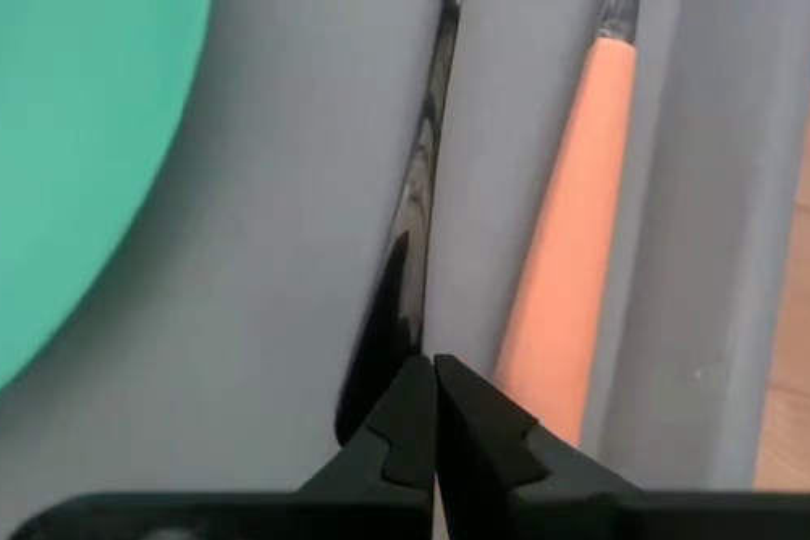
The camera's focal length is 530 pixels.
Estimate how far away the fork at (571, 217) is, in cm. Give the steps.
Actual size ~ 1.5 cm
Opposite edges: (540, 212), (613, 224)
Apparent size = sqrt((613 - 540)**2 + (224 - 212)**2) = 74 px
Depth = focal length * actual size / apparent size = 530 * 1.5 / 74 = 10.7 cm
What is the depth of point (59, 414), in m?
0.107
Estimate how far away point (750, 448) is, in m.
0.099
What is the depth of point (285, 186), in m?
0.113
